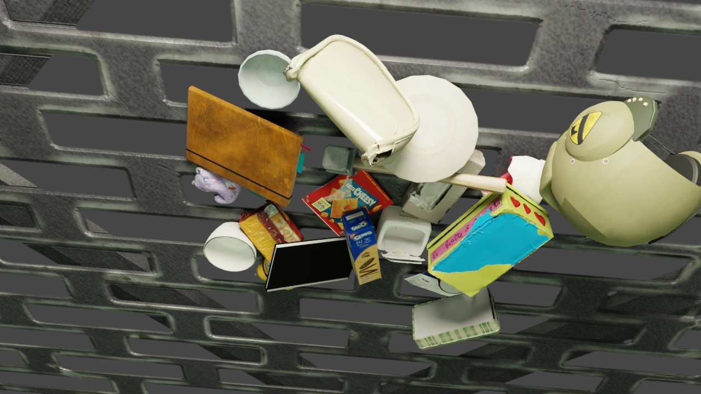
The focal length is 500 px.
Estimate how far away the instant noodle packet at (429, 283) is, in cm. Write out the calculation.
Opposite edges: (411, 276), (461, 293)
Actual span ≈ 12.6 cm
Span in pixels = sqrt((461 - 411)^2 + (293 - 276)^2) = 53 px
Depth = focal length * actual span / span in pixels = 500 * 12.6 / 53 = 118.9 cm
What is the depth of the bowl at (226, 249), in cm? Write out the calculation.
Opposite edges: (216, 228), (245, 270)
Actual span ≈ 11.5 cm
Span in pixels = sqrt((245 - 216)^2 + (270 - 228)^2) = 51 px
Depth = focal length * actual span / span in pixels = 500 * 11.5 / 51 = 112.7 cm
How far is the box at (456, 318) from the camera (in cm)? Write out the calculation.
Opposite edges: (412, 330), (496, 310)
Actual span ≈ 20.9 cm
Span in pixels = sqrt((496 - 412)^2 + (330 - 310)^2) = 86 px
Depth = focal length * actual span / span in pixels = 500 * 20.9 / 86 = 121.5 cm
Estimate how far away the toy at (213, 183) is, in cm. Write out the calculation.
Opposite edges: (194, 177), (237, 198)
Actual span ≈ 9.8 cm
Span in pixels = sqrt((237 - 194)^2 + (198 - 177)^2) = 48 px
Depth = focal length * actual span / span in pixels = 500 * 9.8 / 48 = 102.1 cm
